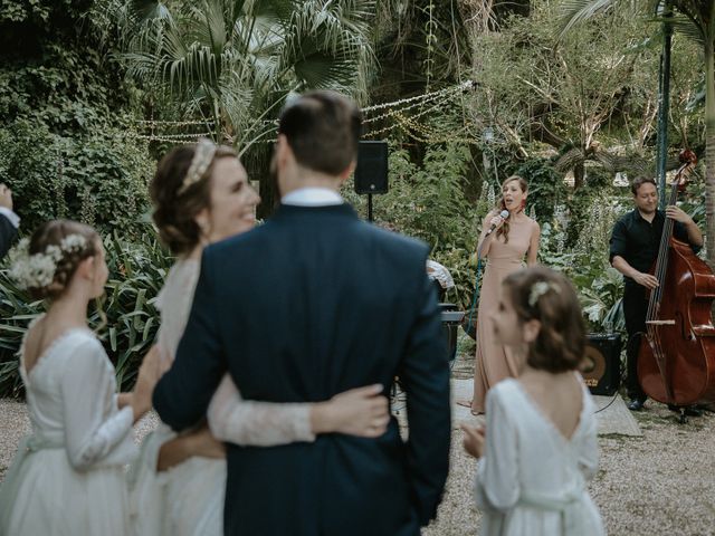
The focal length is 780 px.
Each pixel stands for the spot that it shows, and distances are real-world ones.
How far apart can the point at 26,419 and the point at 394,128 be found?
13719 millimetres

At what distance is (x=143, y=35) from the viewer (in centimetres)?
1003

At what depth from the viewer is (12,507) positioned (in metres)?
2.25

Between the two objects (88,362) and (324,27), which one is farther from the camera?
(324,27)

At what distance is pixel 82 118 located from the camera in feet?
37.6

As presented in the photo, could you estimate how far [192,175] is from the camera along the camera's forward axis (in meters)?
2.01

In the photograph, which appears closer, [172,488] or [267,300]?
[267,300]

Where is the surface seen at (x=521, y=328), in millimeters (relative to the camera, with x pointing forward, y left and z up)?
(2129, -447, -166)

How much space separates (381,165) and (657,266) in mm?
2717

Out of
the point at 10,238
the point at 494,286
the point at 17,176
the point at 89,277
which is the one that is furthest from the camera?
the point at 17,176

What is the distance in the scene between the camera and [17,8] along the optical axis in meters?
10.9

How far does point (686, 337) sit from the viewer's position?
5.61 metres

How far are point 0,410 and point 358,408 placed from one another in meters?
5.91

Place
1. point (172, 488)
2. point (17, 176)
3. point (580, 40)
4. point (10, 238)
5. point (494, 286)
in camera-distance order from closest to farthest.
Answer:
point (172, 488), point (10, 238), point (494, 286), point (17, 176), point (580, 40)

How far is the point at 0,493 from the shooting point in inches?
93.9

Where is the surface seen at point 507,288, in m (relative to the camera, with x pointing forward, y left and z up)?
(2.17, -0.42, -0.06)

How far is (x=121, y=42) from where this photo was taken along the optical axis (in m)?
11.8

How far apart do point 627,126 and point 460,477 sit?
14997 millimetres

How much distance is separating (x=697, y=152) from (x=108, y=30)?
39.2 ft

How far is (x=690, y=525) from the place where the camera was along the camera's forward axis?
3.97m

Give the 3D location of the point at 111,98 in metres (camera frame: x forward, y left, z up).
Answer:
(12.27, 3.87, 2.66)

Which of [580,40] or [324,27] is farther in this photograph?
[580,40]

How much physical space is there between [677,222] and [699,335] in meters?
1.01
